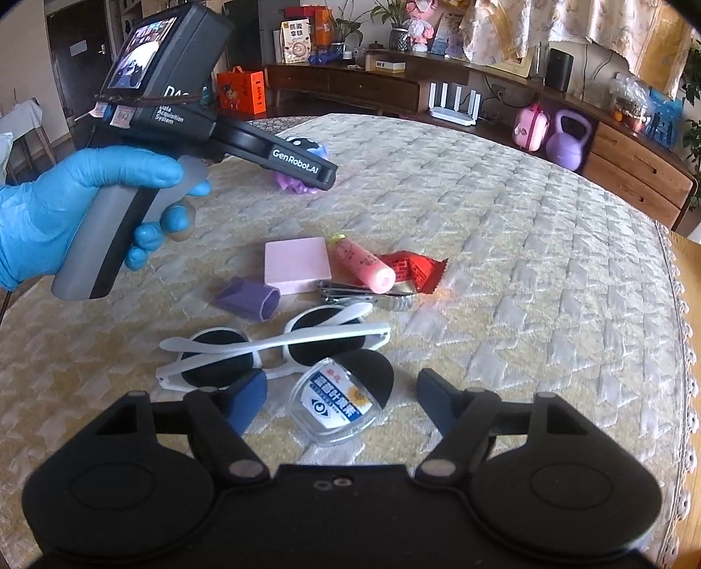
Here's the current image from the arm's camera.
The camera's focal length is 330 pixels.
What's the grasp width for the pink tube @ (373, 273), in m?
0.016 m, roughly.

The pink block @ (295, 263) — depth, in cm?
The camera is 21.0 cm from the pink block @ (295, 263).

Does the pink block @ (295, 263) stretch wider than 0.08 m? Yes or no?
no

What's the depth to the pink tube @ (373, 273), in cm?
Close to 18.5 cm.

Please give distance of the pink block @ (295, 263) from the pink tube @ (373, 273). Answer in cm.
It comes to 5.5 cm.

